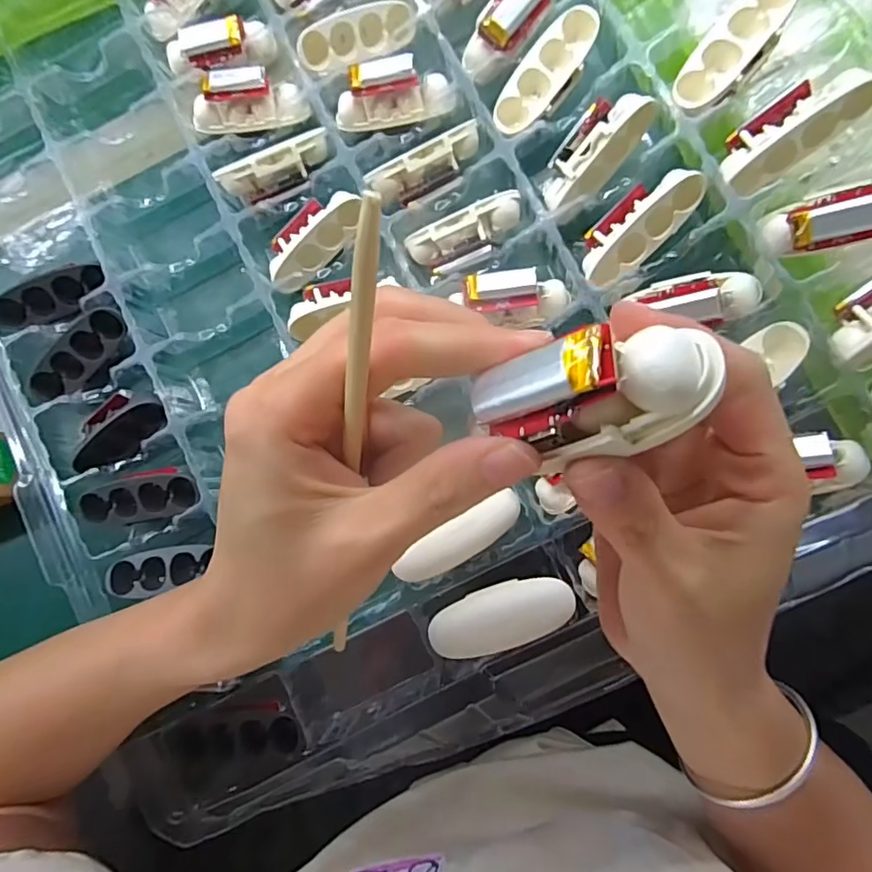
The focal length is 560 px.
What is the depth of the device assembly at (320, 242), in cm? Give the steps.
Opposite edges: (271, 284), (360, 202)
Real span: about 6.5 cm
Apparent span = sqrt((360 - 271)^2 + (284 - 202)^2) = 121 px
Distance = focal length * real span / apparent span = 560 * 6.5 / 121 = 30.1 cm
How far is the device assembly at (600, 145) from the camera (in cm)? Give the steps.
Opposite edges: (646, 95), (550, 211)
Real span: about 7.3 cm
Apparent span = sqrt((646 - 550)^2 + (211 - 95)^2) = 151 px
Distance = focal length * real span / apparent span = 560 * 7.3 / 151 = 27.1 cm
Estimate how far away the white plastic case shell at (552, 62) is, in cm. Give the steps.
Opposite edges: (594, 8), (501, 133)
Real span: about 7.7 cm
Apparent span = sqrt((594 - 501)^2 + (133 - 8)^2) = 156 px
Distance = focal length * real span / apparent span = 560 * 7.7 / 156 = 27.6 cm
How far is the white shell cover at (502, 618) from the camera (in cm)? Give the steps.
Opposite edges: (429, 642), (574, 593)
Real span: about 7.1 cm
Apparent span = sqrt((574 - 429)^2 + (642 - 593)^2) = 153 px
Distance = focal length * real span / apparent span = 560 * 7.1 / 153 = 26.0 cm
